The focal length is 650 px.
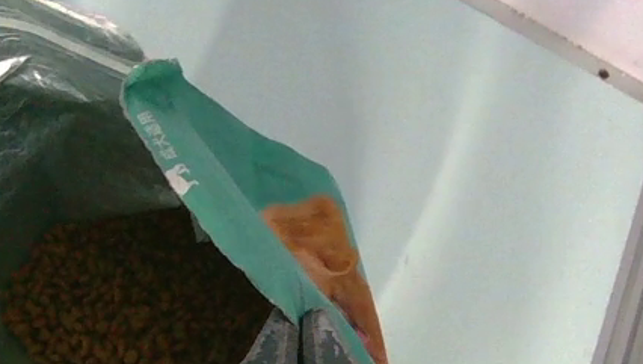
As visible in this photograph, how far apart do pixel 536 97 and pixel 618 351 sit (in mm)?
249

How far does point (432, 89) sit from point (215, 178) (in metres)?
0.464

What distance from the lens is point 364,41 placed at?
586 millimetres

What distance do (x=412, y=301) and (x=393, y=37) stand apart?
0.235 meters

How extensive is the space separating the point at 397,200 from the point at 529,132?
151mm

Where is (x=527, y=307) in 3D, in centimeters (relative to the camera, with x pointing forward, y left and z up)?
(56.9, -18.1, -11.1)

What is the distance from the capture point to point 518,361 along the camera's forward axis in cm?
55.5

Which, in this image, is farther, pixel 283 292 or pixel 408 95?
pixel 408 95

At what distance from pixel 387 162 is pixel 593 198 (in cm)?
20.8

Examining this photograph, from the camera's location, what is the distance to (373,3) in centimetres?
59.8

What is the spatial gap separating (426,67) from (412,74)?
16 millimetres

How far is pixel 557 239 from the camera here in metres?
0.594

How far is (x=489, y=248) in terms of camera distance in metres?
0.572

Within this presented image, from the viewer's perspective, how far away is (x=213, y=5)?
1.819 ft

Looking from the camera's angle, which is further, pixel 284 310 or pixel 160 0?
pixel 160 0

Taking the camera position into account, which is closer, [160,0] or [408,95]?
[160,0]

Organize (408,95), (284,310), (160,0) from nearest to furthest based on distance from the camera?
(284,310) < (160,0) < (408,95)

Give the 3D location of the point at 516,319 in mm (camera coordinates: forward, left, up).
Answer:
(564, -171, -120)

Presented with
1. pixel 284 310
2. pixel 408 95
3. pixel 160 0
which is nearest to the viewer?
pixel 284 310

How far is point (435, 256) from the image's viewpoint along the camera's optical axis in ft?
1.823

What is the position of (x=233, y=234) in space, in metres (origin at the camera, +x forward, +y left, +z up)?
(0.143, 0.020, -0.012)

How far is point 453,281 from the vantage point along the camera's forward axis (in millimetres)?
555

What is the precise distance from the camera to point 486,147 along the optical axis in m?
0.596
